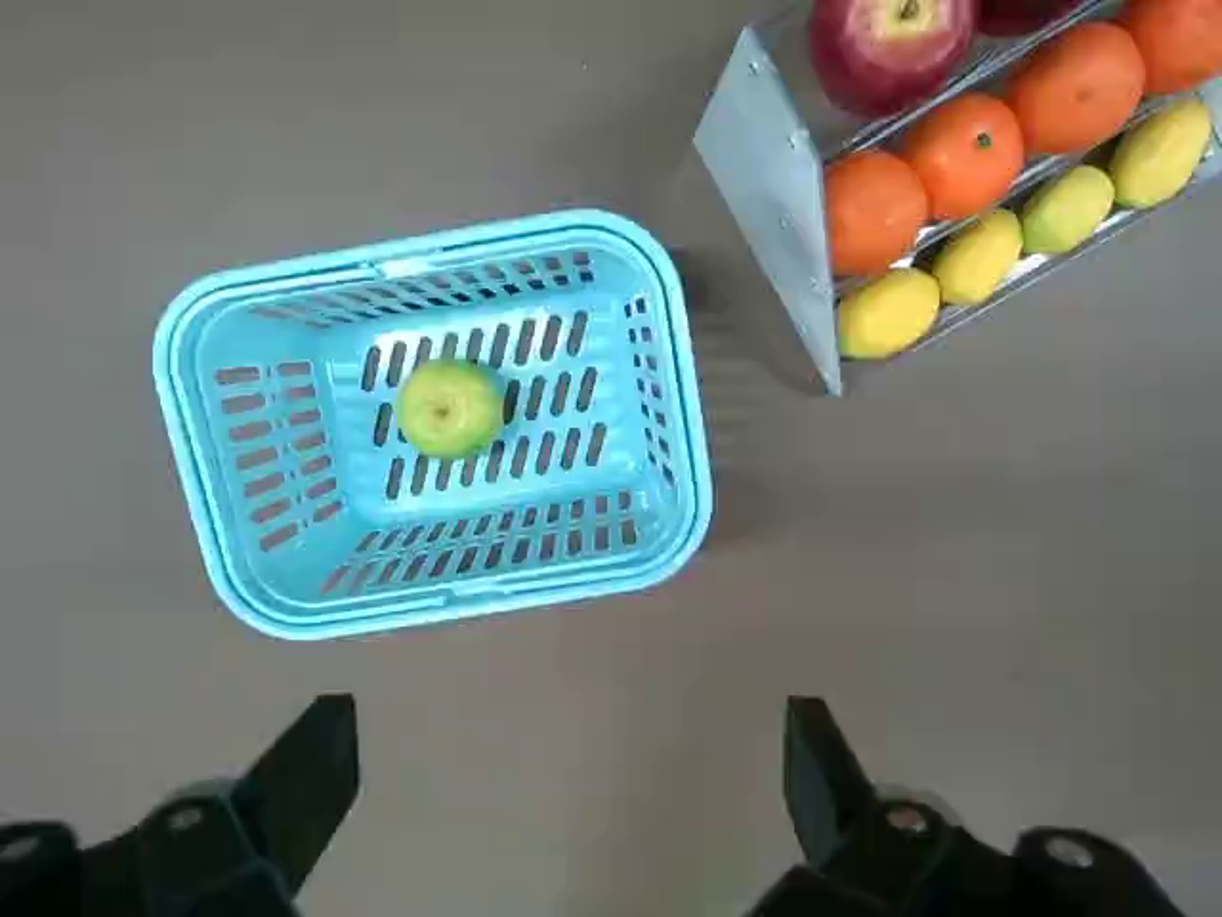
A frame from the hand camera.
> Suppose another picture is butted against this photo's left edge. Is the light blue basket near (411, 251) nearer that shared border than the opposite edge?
yes
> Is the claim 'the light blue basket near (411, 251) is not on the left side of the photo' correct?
no
